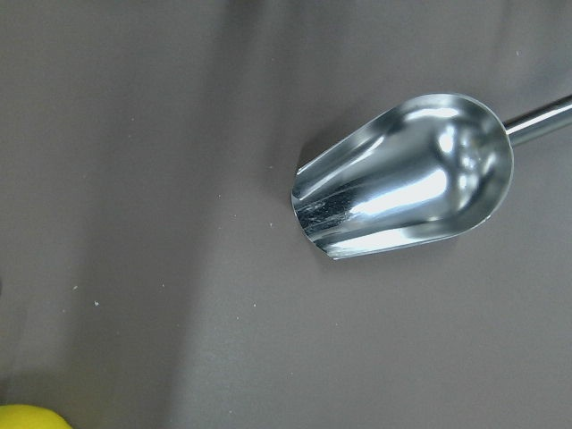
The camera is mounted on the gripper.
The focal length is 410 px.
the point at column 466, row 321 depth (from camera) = 32.4 cm
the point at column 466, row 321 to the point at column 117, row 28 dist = 34.0 cm
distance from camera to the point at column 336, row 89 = 30.3 cm
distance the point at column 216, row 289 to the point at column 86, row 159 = 13.3 cm
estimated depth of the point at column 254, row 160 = 30.4 cm
